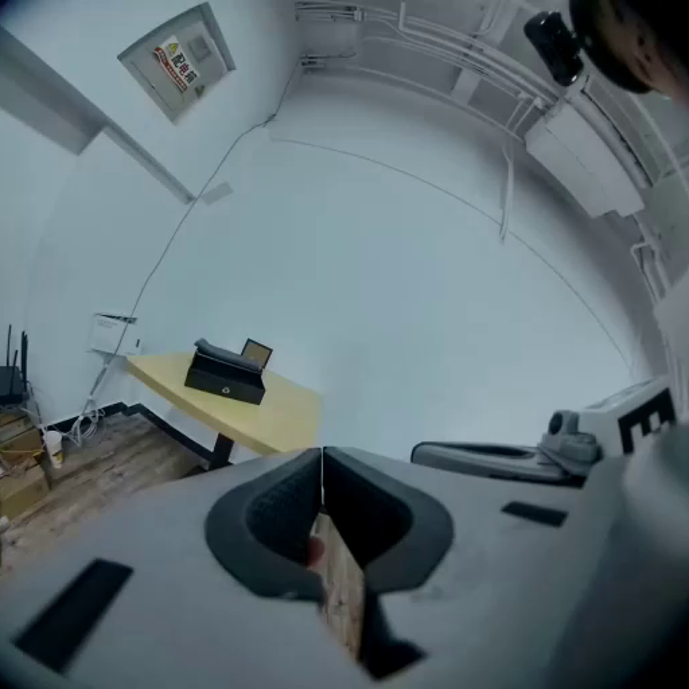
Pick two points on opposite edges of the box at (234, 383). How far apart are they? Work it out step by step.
Actual size ≈ 22.8 cm
Endpoints: (190, 368), (264, 393)
Size in pixels = √((264 - 190)² + (393 - 368)²) = 78 px
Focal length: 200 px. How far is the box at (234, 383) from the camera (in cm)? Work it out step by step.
Distance from the camera = focal length × actual size / size in pixels = 200 × 22.8 / 78 = 58.5 cm
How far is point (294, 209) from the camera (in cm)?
101.0
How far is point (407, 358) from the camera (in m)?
1.002
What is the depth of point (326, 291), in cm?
101.6
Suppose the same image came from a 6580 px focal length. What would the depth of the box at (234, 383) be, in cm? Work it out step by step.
Distance from the camera = focal length × actual size / size in pixels = 6580 × 22.8 / 78 = 1923.4 cm
